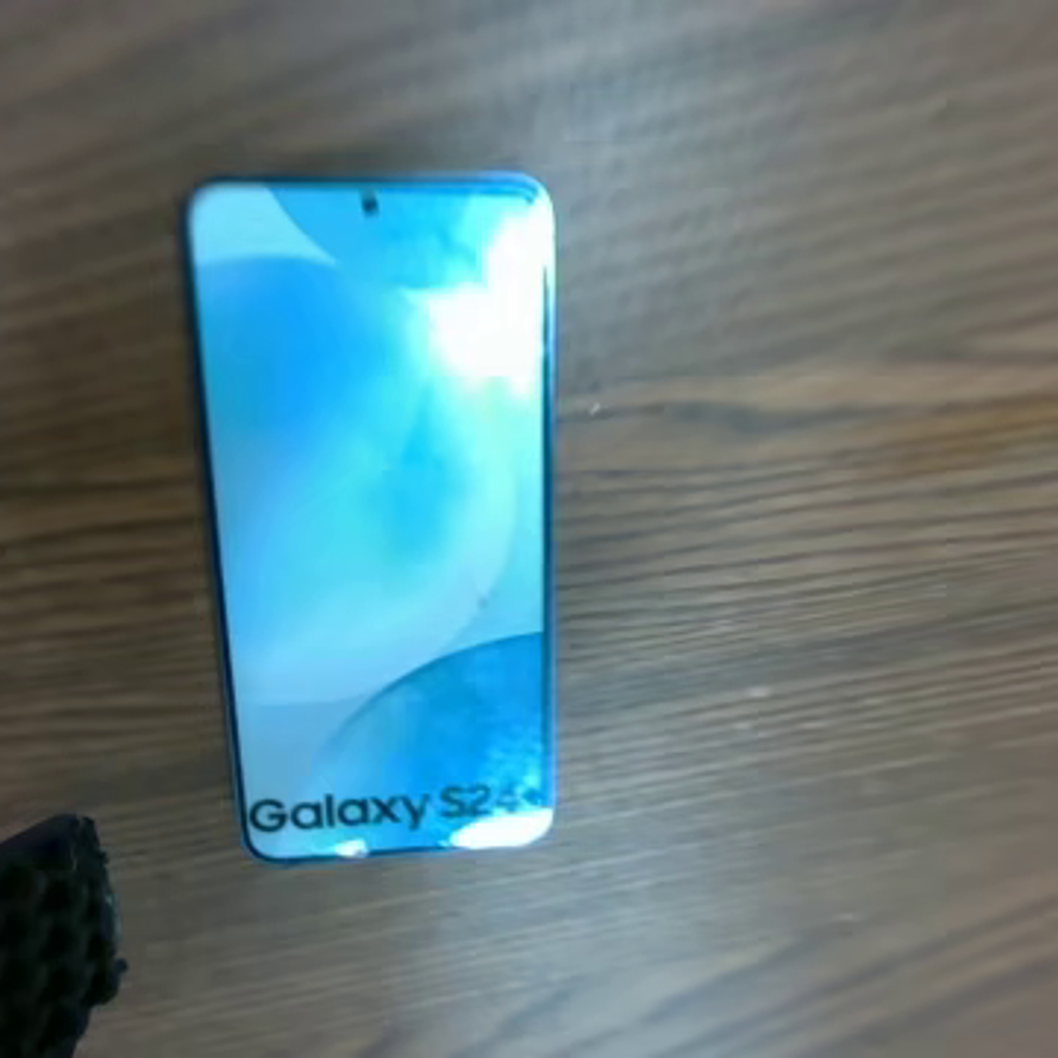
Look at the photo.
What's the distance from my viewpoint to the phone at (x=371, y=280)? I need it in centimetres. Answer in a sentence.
The phone at (x=371, y=280) appears at a camera distance of 19.7 centimeters.
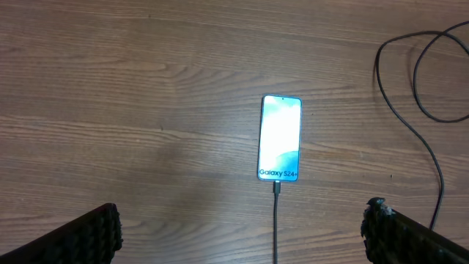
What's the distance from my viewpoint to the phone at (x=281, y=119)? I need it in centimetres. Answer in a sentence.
The phone at (x=281, y=119) appears at a camera distance of 44.8 centimeters.
